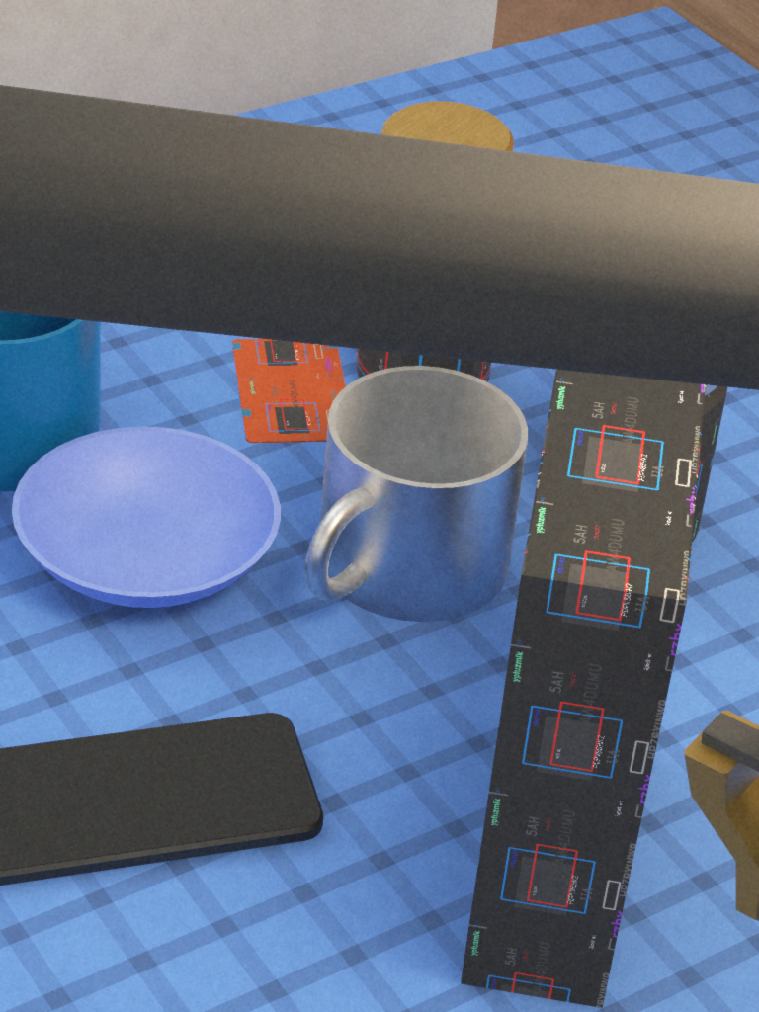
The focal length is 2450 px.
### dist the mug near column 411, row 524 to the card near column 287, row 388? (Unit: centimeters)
approx. 19 centimeters

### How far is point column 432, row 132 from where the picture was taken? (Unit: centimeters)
approx. 116 centimeters

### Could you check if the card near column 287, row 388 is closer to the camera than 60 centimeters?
no

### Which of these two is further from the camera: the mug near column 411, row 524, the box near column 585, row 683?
the mug

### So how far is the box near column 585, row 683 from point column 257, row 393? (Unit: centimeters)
approx. 43 centimeters

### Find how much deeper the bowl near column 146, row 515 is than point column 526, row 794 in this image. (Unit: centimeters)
approx. 27 centimeters

